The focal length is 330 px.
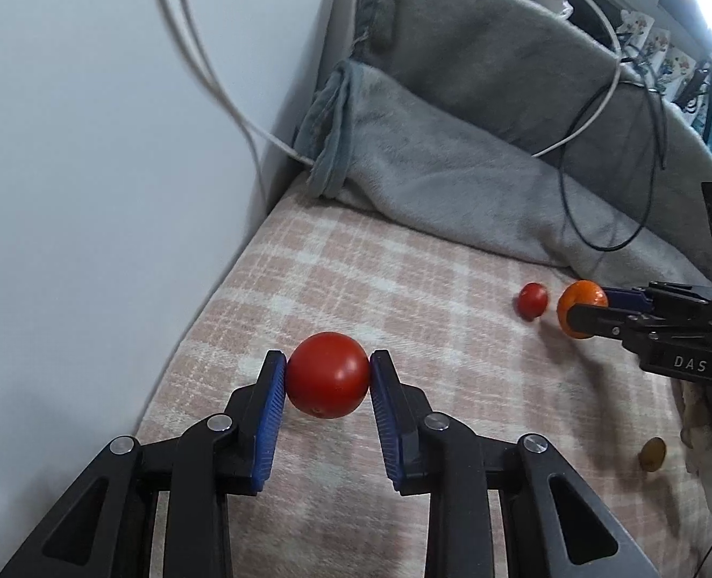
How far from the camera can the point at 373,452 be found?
0.138 m

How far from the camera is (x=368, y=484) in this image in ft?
0.416

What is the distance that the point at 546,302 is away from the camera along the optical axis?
0.206 metres

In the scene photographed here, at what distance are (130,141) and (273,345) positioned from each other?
11.4cm

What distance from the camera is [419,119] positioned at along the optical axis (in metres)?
0.224

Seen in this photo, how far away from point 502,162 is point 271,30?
7.83 inches

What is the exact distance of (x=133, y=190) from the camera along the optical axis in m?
0.090

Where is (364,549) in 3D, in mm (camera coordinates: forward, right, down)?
(107, 6, 109)

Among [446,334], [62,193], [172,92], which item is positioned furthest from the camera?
[446,334]

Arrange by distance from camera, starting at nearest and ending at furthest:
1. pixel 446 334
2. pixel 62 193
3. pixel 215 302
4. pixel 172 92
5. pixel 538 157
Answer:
pixel 62 193 < pixel 172 92 < pixel 215 302 < pixel 446 334 < pixel 538 157

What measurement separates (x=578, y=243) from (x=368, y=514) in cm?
26.2

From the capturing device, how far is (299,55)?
17.8 centimetres

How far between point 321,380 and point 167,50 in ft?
0.404

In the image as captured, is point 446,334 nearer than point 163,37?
No

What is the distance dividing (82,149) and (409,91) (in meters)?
0.237

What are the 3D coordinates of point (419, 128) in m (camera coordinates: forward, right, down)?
(0.223, 0.050, -0.119)

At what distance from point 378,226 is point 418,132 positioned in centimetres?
7.8

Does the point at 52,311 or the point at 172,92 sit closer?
the point at 52,311

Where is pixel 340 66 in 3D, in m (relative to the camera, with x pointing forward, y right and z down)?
(0.194, -0.008, -0.156)

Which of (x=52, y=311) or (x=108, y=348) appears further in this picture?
(x=108, y=348)

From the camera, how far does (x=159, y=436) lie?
0.391ft

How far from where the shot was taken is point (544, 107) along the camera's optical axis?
0.216 m

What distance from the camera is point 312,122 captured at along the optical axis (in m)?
0.197
